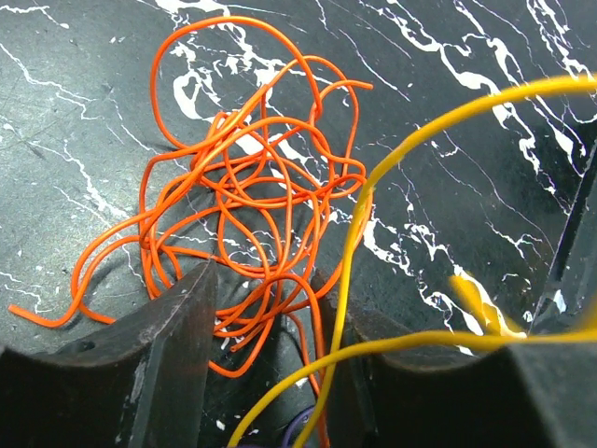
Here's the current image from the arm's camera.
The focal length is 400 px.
The 3D distance between pixel column 390, row 254 and pixel column 253, row 201 comes to 7.3 centimeters.
The image puts pixel column 244, row 291 at a depth of 15.5 centimeters.
Seen from the camera, pixel column 344, row 32 lies at a depth of 21.9 centimeters.
From where the picture was taken, pixel column 253, row 201 is about 16.2 centimeters away.
The image puts pixel column 390, row 254 at a depth of 19.4 centimeters.
Going straight from pixel column 244, row 291 to pixel column 555, row 334 covers 18.5 centimeters.
From the lens, pixel column 314, row 210 is about 17.0 centimeters away.
From pixel column 314, row 210 to pixel column 356, row 94 it is 7.6 centimeters.
